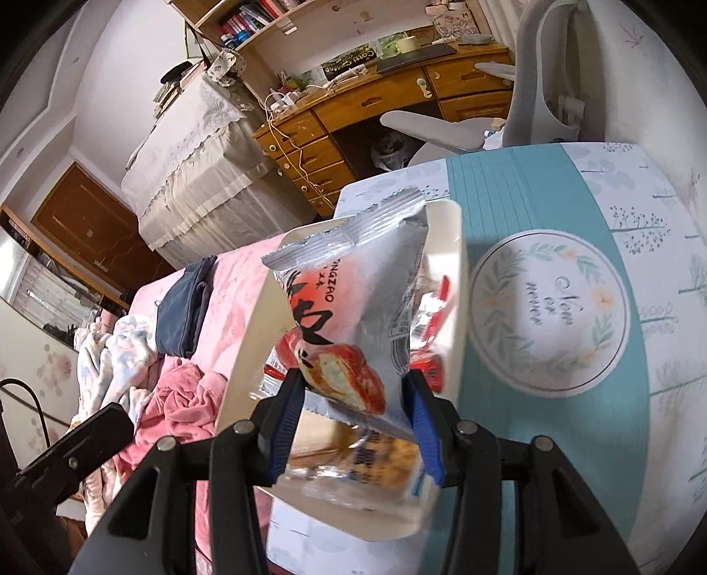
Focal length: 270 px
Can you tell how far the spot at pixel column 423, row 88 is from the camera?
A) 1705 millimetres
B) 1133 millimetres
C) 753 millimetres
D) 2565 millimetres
C
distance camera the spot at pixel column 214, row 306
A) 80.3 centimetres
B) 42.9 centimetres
A
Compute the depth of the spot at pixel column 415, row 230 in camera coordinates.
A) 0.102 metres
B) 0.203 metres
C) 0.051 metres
A
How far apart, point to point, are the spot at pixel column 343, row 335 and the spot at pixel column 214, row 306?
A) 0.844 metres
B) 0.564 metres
A
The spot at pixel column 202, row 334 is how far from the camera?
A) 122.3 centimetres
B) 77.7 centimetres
B
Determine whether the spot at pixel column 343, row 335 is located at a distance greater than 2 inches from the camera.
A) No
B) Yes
B
